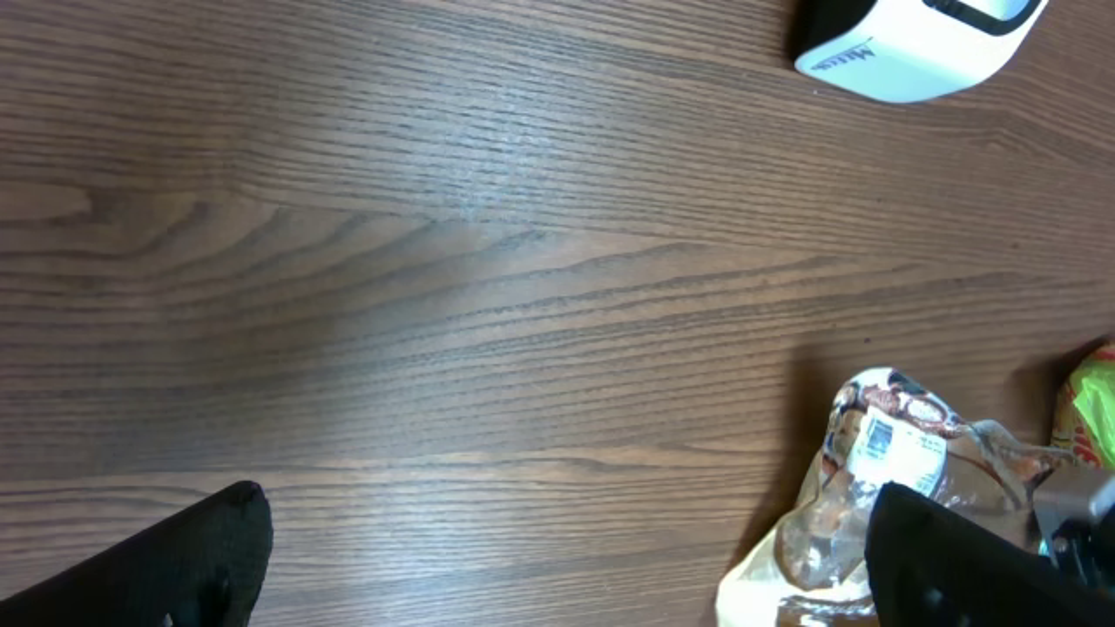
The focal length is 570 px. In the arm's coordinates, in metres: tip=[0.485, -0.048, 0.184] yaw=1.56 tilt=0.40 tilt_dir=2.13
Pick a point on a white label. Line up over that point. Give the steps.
White label: pixel (899, 453)
Spot straight below the gripper: (425, 294)
Error right in the image ~ 0.236 m
Error up in the image ~ -0.087 m
Image right, in the arm's axes = (cos(yaw), sin(yaw)) = (cos(1.56), sin(1.56)) = (0.011, 1.000)
Image up, in the arm's axes = (-sin(yaw), cos(yaw)) = (-1.000, 0.011)
Move = error right * image right + error up * image up = 0.236 * (0.011, 1.000) + (-0.087) * (-1.000, 0.011) = (0.090, 0.235) m
Goal = tip + move = (0.485, -0.048) + (0.090, 0.235) = (0.575, 0.187) m
Length of the move = sqrt(0.090**2 + 0.235**2) = 0.252 m
Lined up to begin with (within 0.02 m)? 0.252 >= 0.02, so no
